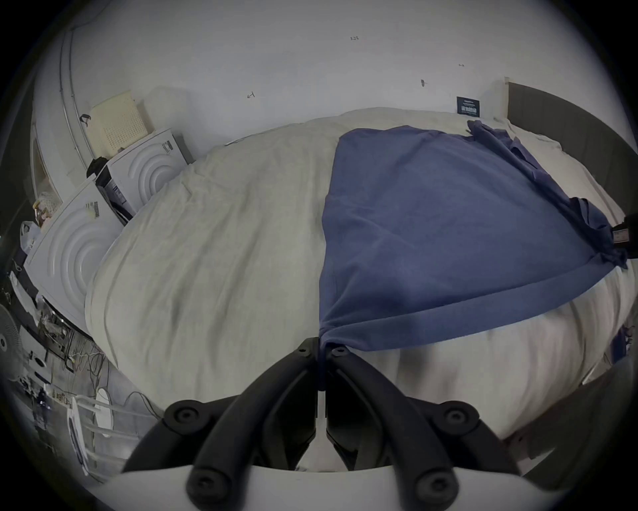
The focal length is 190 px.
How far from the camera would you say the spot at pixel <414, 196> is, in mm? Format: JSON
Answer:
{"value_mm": 204}
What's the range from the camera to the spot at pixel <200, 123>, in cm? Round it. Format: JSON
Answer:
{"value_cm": 92}
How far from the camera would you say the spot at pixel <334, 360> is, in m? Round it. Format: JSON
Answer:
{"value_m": 0.08}
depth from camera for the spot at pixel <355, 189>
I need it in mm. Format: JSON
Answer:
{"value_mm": 234}
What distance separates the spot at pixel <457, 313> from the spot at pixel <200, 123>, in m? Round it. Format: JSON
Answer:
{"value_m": 1.55}
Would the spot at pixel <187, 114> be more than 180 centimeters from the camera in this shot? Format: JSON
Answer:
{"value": false}
